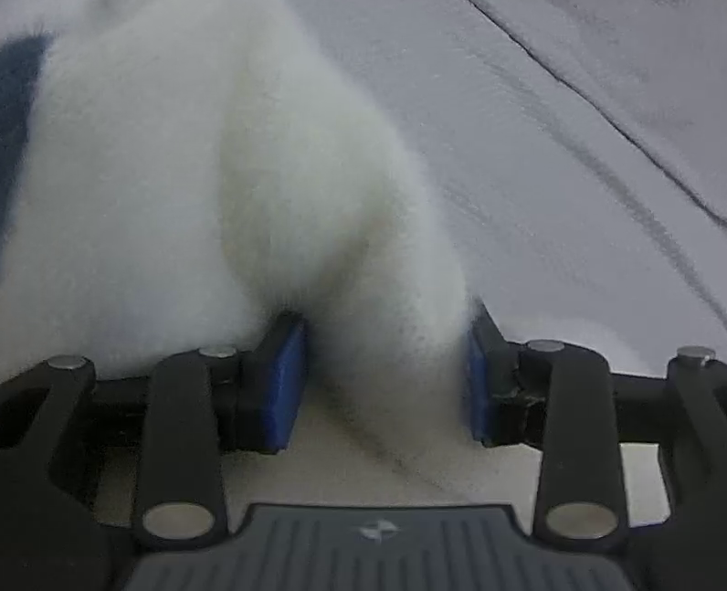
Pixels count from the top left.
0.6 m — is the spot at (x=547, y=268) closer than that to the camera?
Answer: yes
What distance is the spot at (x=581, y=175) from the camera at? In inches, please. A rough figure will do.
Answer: 16 in
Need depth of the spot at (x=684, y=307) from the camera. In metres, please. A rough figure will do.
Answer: 0.42 m
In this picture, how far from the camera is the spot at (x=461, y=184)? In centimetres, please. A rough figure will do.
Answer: 32 cm
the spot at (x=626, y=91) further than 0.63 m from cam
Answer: no
